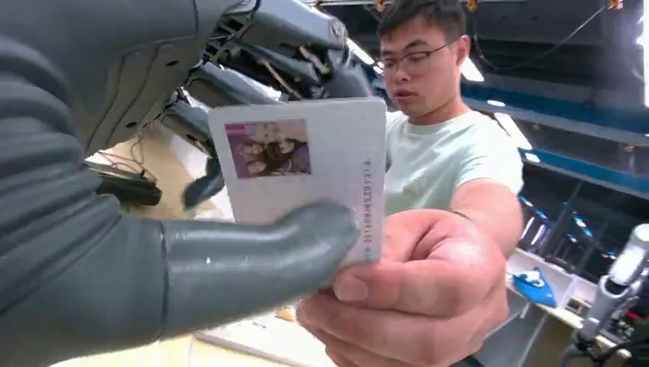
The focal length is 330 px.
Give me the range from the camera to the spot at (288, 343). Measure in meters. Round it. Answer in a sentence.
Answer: The spot at (288, 343) sits 0.43 meters from the camera.
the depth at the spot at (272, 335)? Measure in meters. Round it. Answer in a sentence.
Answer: Relative to the camera, the spot at (272, 335) sits at a depth of 0.43 meters.
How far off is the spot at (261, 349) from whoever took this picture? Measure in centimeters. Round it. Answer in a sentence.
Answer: The spot at (261, 349) lies at roughly 41 centimeters from the camera.
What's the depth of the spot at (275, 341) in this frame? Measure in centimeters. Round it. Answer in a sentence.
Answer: The spot at (275, 341) has a depth from the camera of 42 centimeters.
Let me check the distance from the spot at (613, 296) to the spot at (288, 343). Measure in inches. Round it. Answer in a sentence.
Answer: The distance separating the spot at (613, 296) and the spot at (288, 343) is roughly 70 inches.
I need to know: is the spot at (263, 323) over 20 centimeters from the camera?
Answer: Yes.
